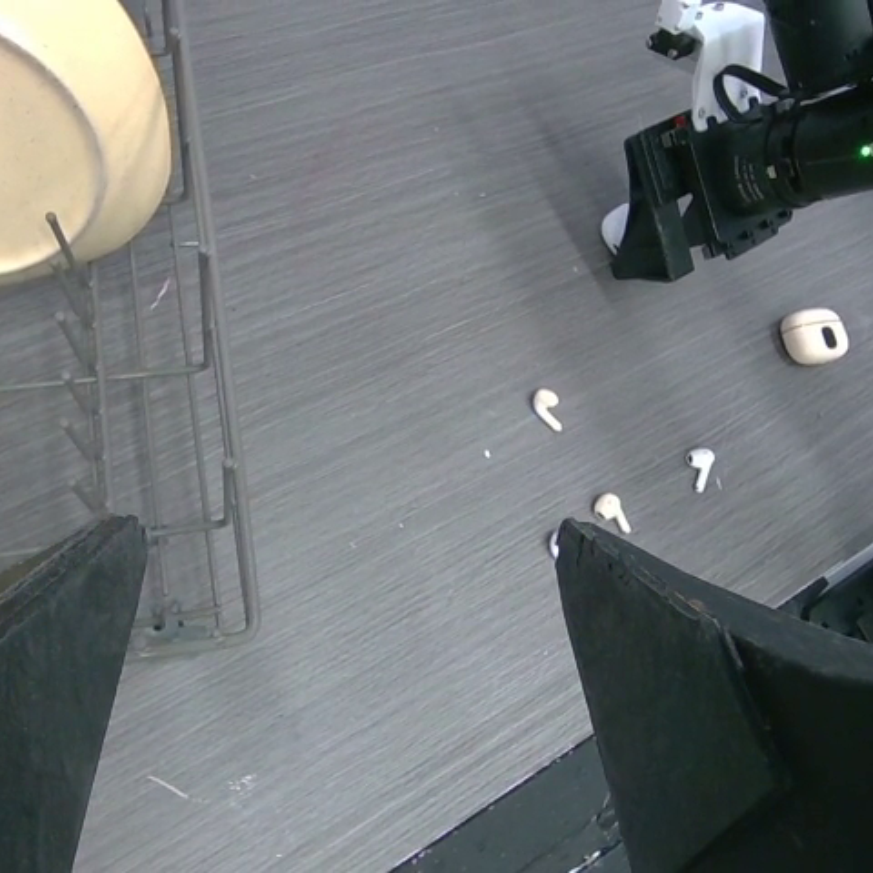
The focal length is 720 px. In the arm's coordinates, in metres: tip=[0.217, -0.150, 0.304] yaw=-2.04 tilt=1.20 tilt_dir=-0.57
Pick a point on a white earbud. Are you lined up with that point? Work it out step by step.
White earbud: at (701, 459)
Going straight down, the gripper lands at: (236, 620)
Gap right in the picture ≈ 0.329 m
Gap up in the picture ≈ 0.116 m
Picture right, in the arm's axes = (cos(yaw), sin(yaw)) = (cos(-2.04), sin(-2.04)) = (-0.452, -0.892)
Picture up, in the arm's axes = (-sin(yaw), cos(yaw)) = (0.892, -0.452)
Move = gap right × picture right + gap up × picture up = 0.329 × (-0.452, -0.892) + 0.116 × (0.892, -0.452) = (-0.045, -0.346) m
Goal = tip + move = (0.217, -0.150) + (-0.045, -0.346) = (0.172, -0.496) m
Length of the move = √((-0.045)² + (-0.346)²) = 0.349 m
Lined up (within 0.02 m)? 0.349 ≥ 0.02, so no
